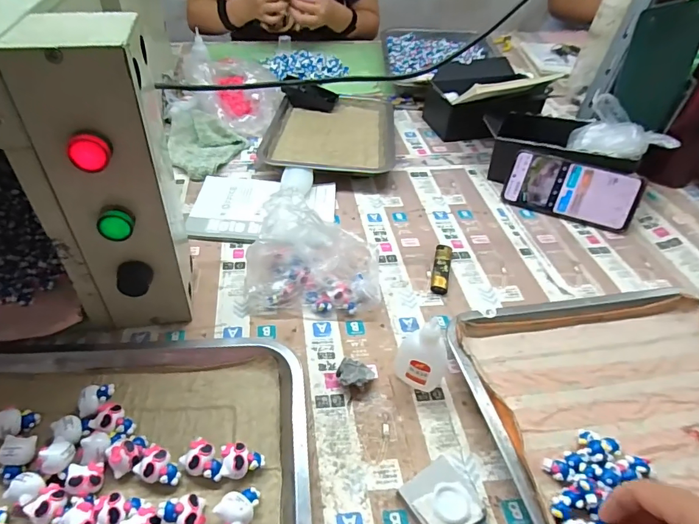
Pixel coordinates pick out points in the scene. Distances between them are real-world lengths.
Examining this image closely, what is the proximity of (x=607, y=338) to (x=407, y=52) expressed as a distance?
2.550 feet

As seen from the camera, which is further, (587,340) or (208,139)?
(208,139)

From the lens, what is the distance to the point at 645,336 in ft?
1.626

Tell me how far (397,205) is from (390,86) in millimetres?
407

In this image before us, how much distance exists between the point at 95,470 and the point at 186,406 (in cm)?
8.5

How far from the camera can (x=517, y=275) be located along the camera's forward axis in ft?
1.824

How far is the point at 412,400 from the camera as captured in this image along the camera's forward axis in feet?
1.372

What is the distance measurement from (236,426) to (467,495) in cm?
19.6

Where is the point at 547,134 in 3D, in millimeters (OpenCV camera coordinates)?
(295, -191, 691)

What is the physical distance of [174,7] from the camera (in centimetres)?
166.1

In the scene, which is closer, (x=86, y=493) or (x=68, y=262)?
(x=86, y=493)

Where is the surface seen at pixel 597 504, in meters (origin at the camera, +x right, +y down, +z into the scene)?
(0.186, 0.184, 0.352)

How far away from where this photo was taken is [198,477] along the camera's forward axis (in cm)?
33.7

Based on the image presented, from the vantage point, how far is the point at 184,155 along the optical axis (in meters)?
0.671

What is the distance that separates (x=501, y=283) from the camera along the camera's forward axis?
21.47 inches

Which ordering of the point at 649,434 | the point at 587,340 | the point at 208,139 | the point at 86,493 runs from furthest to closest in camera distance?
the point at 208,139
the point at 587,340
the point at 649,434
the point at 86,493

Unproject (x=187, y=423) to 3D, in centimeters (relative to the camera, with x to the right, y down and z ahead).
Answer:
(-14.4, 14.3, 37.5)

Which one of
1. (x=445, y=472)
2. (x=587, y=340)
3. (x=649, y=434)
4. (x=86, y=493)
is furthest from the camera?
(x=587, y=340)

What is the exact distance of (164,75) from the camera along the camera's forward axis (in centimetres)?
76.8

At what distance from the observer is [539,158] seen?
644 millimetres

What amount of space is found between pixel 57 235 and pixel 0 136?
0.093 metres

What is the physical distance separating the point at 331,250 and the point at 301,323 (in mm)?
87

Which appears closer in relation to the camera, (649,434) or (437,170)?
(649,434)
